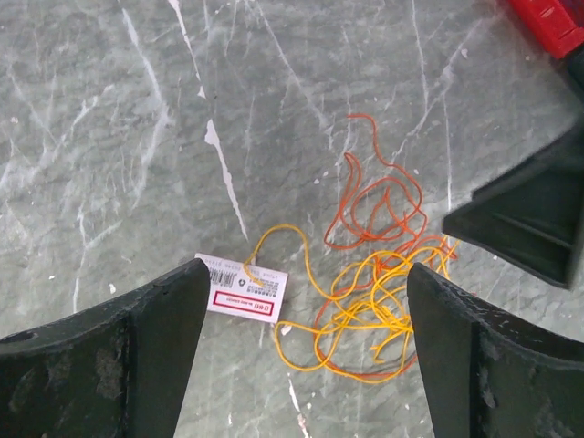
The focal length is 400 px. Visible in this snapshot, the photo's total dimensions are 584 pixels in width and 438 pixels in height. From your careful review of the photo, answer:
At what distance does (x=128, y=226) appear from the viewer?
29.9 centimetres

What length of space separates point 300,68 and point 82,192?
0.201 meters

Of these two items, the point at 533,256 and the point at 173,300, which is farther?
the point at 533,256

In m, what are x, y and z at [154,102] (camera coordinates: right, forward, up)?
(-0.107, 0.318, 0.091)

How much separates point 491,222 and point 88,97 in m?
0.298

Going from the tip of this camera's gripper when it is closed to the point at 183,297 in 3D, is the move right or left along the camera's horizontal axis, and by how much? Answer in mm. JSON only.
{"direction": "left", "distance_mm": 39}

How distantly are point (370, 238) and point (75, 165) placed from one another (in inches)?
9.17

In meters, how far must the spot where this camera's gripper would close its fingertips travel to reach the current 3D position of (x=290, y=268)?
0.166

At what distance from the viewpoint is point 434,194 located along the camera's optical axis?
1.142 ft

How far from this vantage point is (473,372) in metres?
0.081

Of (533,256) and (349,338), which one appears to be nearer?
(533,256)

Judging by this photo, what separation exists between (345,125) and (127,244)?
201 millimetres

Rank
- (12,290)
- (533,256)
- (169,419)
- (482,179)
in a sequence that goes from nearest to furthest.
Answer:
(169,419) → (533,256) → (12,290) → (482,179)

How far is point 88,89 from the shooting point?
1.021 feet

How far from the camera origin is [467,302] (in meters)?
0.097

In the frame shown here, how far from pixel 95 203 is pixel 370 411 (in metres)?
0.263

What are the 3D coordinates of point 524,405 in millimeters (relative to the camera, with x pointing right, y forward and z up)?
(37, 60, -30)

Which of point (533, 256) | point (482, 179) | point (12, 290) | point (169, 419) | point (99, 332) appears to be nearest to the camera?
point (99, 332)

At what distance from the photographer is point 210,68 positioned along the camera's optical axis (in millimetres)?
331

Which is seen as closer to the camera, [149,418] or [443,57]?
[149,418]

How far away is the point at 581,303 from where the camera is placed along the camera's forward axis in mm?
356

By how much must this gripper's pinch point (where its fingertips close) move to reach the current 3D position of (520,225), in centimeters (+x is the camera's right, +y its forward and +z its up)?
(11.6, 5.0, 1.5)

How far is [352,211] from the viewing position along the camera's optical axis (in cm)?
33.1

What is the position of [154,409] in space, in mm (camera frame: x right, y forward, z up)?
(-35, 103, -49)

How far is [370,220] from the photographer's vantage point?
333 millimetres

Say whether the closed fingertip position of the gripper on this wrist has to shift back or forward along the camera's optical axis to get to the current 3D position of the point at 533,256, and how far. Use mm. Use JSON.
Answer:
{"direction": "forward", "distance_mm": 52}

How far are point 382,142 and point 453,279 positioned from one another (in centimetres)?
13.7
